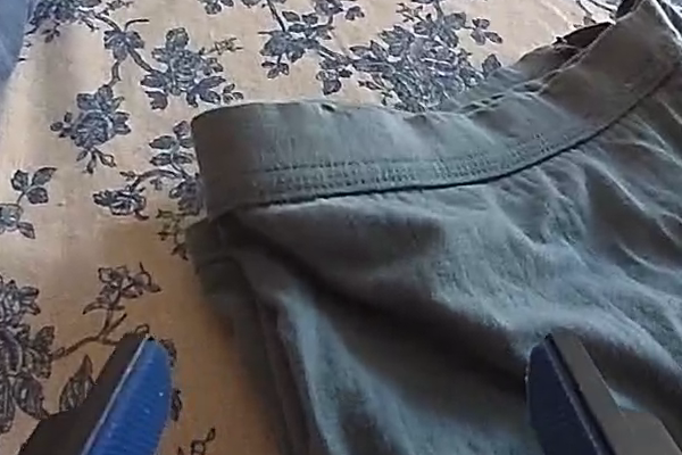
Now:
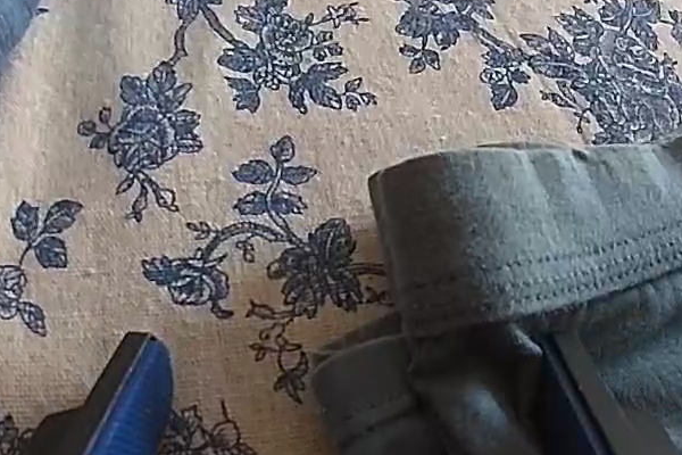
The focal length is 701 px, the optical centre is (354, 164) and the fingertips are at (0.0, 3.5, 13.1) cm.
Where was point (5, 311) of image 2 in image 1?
[9, 227]
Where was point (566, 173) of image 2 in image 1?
[310, 116]
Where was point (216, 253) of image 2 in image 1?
[138, 186]
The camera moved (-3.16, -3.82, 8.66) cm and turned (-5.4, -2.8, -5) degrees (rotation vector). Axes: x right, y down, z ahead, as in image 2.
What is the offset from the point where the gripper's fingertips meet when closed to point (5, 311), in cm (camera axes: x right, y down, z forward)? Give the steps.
Same point in image 1: (9, 227)
Lens distortion: noticeable, but triangulation still works here
Corrected for the turn = (9, 227) rotated by (5.4, 2.8, 5) degrees = (50, 132)
Shift in y = 132 - 311 = -179 px
Pixels from centre = 132 - 164 = -32 px
Depth = (focal length · move down - pixels from centre · move ahead) / shift = (701 · (-3.82) - (-32) · 8.66) / (-179) = (-2677.82 - (-277.12)) / (-179) = -2400.7 / (-179) = 13.4 cm
Right of the camera ≈ -7.5 cm
Down from the camera ≈ 3.1 cm
Offset = (right, down, depth) - fingertips = (-7.5, 3.1, 13.4) - (0.0, 3.5, 13.1) = (-7.5, -0.4, 0.3) cm
Would the fingertips close on that exact spot? no
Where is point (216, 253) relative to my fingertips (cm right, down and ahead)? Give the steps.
Same point in image 1: (138, 186)
Lens distortion: small
Corrected for the turn = (138, 186) rotated by (5.4, 2.8, 5) degrees = (176, 103)
Shift in y = 103 - 253 = -150 px
Pixels from centre = 103 - 164 = -61 px
Depth = (focal length · move down - pixels from centre · move ahead) / shift = (701 · (-3.82) - (-61) · 8.66) / (-150) = (-2677.82 - (-528.26)) / (-150) = -2149.56 / (-150) = 14.3 cm
Right of the camera = (x - centre x) · depth / focal length = (216 - 354) · 14.3 / 701 = -2.8 cm
Down from the camera = (y - centre y) · depth / focal length = (253 - 164) · 14.3 / 701 = 1.8 cm
Offset = (right, down, depth) - fingertips = (-2.8, 1.8, 14.3) - (0.0, 3.5, 13.1) = (-2.8, -1.7, 1.2) cm
Would the fingertips close on that exact spot? no
